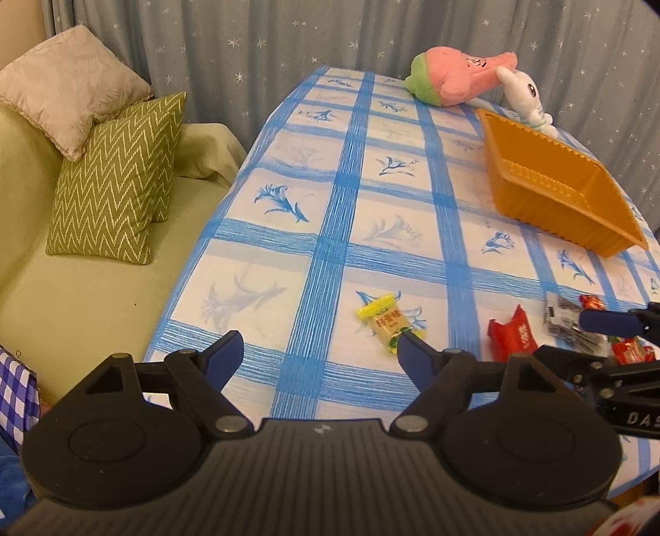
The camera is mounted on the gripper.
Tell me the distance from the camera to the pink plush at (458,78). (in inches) 18.1 in.
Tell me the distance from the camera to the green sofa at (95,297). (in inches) 22.4 in.
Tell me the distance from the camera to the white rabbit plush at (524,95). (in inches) 17.4 in.
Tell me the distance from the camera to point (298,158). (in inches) 14.0 in.
